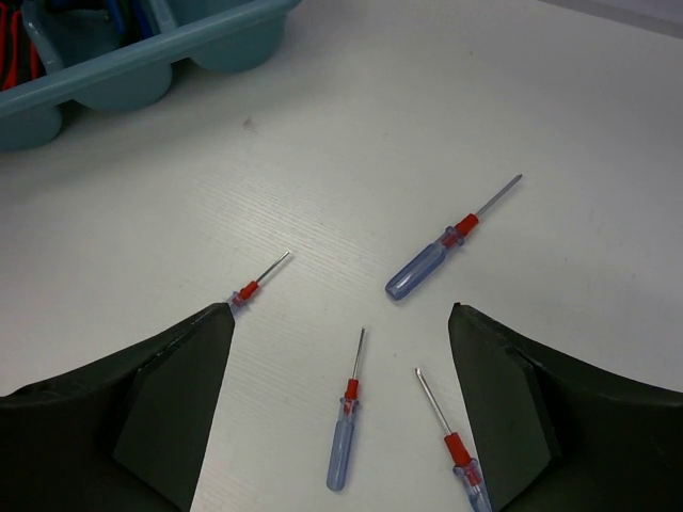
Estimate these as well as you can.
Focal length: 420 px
(1) Right or left: which way would the teal-blue plastic tray at column 231, row 36 need to move to be horizontally centred in the frame?
Solution: right
(2) relative to the screwdriver at column 432, row 255, is the teal-blue plastic tray at column 231, row 36 left or right in the picture?
Solution: left
(3) Does the gripper overshoot the teal-blue plastic tray at column 231, row 36 with its fingertips when it advances 20 cm in its pointing direction?
Solution: No.
(4) Picture-wise, is the teal-blue plastic tray at column 231, row 36 up or down from the screwdriver at column 432, row 255?
Solution: up
